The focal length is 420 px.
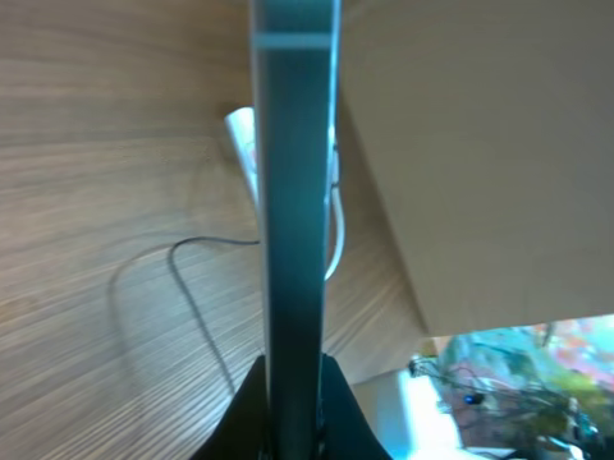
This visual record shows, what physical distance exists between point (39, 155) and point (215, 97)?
289 millimetres

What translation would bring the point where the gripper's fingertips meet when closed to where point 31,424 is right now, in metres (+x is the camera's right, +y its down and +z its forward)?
(-0.238, 0.137, 0.258)

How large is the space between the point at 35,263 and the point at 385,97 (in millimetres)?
764

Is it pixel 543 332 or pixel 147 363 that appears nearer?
pixel 147 363

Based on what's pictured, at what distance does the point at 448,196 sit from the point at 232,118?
51.1cm

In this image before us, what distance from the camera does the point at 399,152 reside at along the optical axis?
94.1cm

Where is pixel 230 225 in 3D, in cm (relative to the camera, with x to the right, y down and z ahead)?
(-11.0, -0.6, 59.4)

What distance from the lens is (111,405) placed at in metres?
0.408

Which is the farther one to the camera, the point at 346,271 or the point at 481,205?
the point at 481,205

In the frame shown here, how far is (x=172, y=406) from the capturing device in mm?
457

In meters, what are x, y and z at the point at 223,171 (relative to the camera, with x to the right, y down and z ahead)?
(-0.124, -0.086, 0.609)

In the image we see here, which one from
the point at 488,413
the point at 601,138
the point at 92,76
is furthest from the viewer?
the point at 488,413

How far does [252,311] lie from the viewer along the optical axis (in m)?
0.587

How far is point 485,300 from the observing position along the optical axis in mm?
923

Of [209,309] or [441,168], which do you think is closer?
[209,309]

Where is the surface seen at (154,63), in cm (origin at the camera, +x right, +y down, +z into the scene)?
(-20.9, -22.8, 55.8)

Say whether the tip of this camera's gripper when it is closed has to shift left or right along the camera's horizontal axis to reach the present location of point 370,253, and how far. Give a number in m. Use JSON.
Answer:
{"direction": "right", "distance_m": 0.137}

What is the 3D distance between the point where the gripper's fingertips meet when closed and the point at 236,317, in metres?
0.482

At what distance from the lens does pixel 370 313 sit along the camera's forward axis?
0.830 meters

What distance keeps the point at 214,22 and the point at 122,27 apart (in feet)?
0.614

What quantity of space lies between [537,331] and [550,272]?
5.401ft

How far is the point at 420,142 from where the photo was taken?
0.910 m

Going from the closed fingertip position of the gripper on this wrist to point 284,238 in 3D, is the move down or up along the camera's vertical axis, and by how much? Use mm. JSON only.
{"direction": "up", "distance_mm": 33}

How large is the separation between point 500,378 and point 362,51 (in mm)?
2161

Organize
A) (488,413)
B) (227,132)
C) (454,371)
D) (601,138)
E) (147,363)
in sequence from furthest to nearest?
1. (454,371)
2. (488,413)
3. (601,138)
4. (227,132)
5. (147,363)

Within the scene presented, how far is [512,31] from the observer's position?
2.518 feet

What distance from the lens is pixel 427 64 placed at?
0.858 metres
